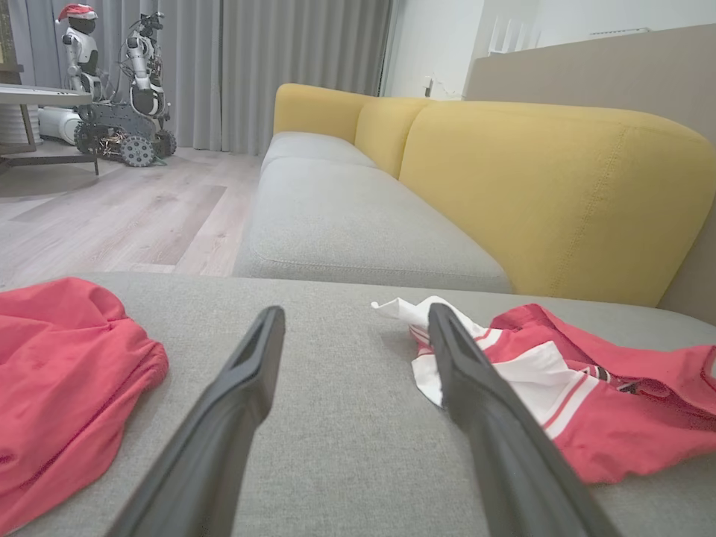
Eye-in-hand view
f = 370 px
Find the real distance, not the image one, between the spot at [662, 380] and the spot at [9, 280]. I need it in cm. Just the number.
149.1

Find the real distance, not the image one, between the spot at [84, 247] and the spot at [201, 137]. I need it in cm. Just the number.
250.5

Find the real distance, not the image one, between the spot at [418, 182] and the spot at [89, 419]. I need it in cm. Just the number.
139.1

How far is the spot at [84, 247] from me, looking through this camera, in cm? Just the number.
129.9

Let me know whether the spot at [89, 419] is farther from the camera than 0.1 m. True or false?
True

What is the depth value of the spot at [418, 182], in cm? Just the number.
147.6

